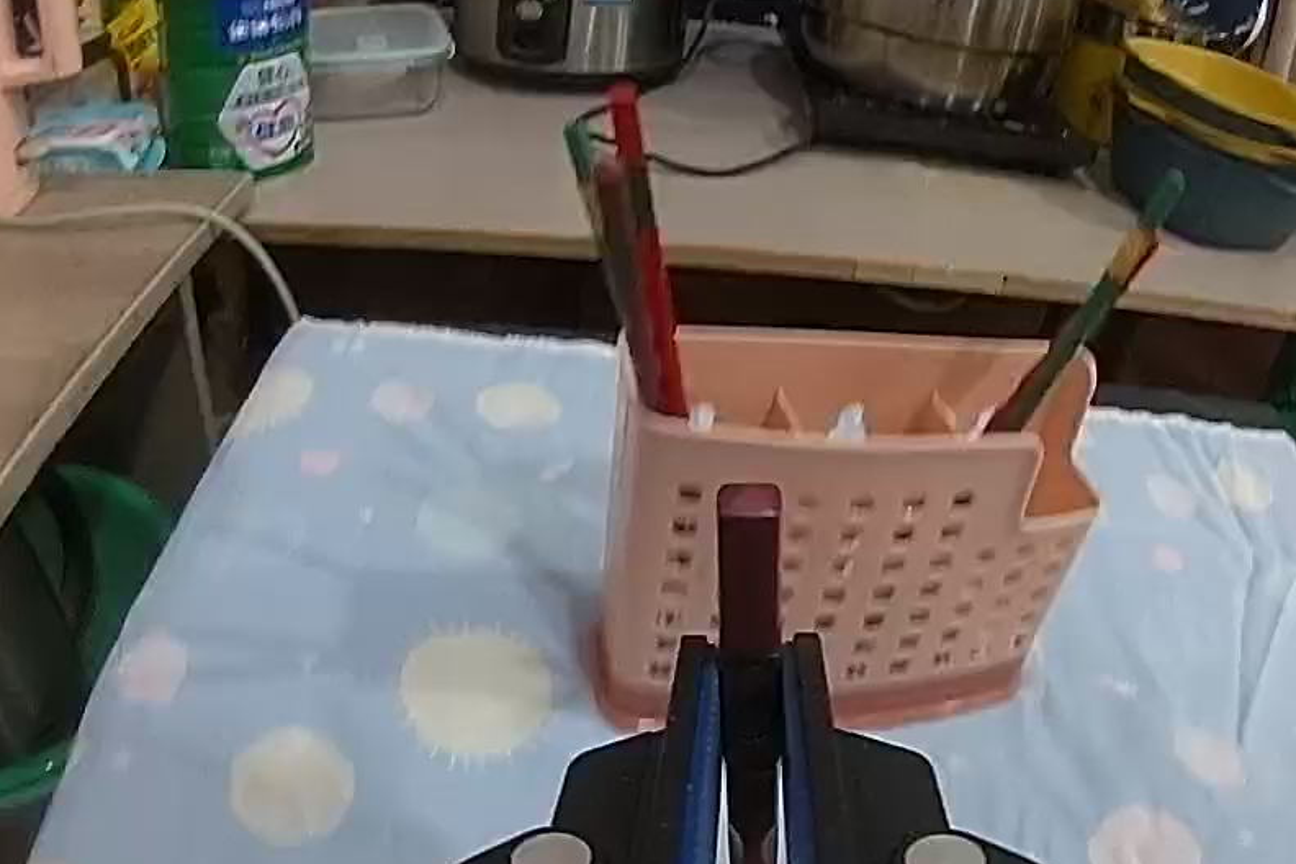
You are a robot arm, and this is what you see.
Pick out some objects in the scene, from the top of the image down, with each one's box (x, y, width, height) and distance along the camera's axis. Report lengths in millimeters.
- clear plastic container: [308, 5, 145, 119]; 794 mm
- pink plastic basket: [596, 329, 502, 396]; 351 mm

